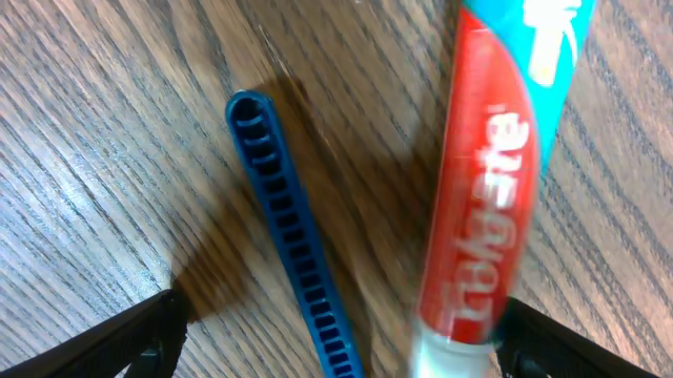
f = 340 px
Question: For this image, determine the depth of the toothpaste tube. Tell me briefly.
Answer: Roughly 3.0 inches.

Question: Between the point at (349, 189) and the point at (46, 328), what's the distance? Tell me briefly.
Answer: About 3.7 inches, straight-line.

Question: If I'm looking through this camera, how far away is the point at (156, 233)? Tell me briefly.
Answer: The point at (156, 233) sits about 3.5 inches away.

